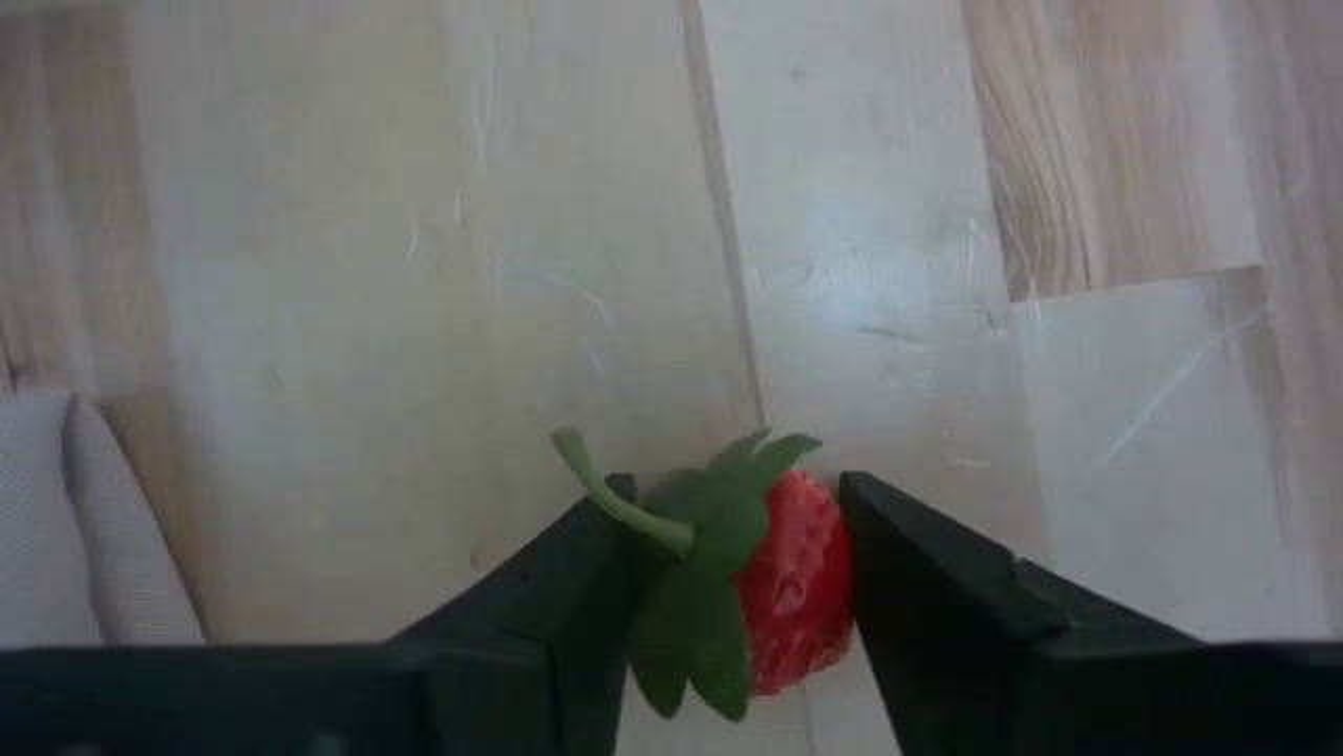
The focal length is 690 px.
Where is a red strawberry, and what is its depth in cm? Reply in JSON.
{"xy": [781, 599], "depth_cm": 9.0}
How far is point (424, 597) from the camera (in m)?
0.111
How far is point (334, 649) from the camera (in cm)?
3.5
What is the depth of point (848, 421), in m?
0.113
